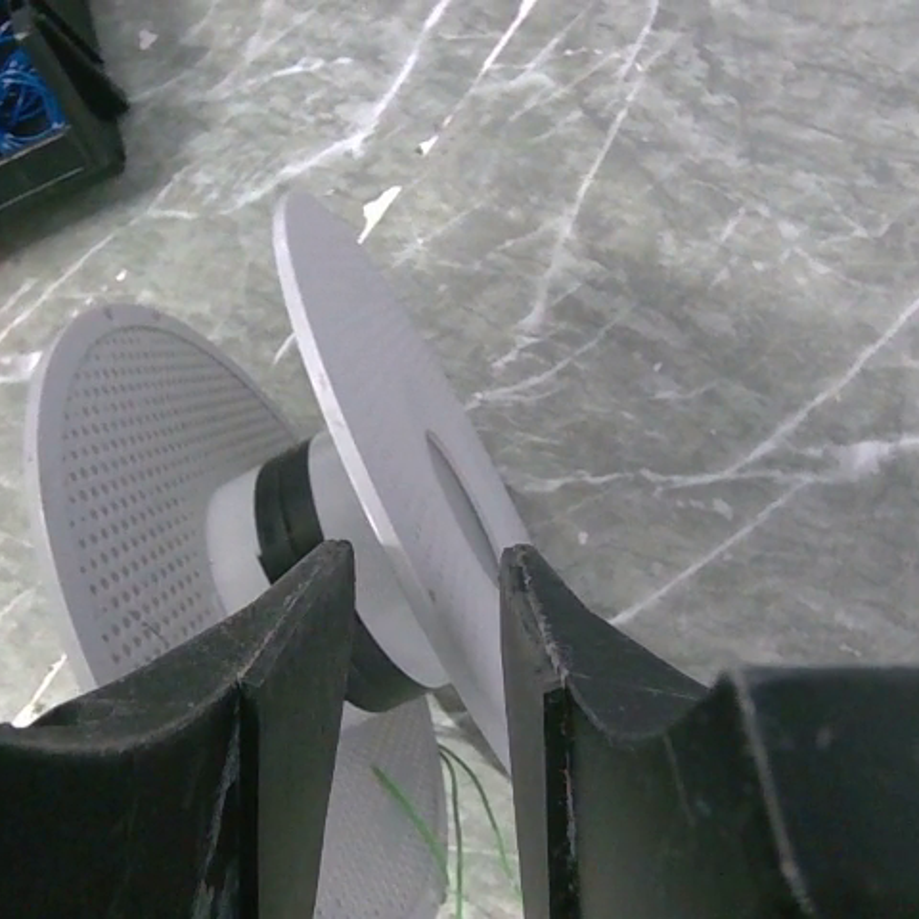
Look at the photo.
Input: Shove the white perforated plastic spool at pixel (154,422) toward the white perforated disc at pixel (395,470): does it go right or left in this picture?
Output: right
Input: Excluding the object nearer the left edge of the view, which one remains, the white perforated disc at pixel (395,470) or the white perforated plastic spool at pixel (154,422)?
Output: the white perforated disc
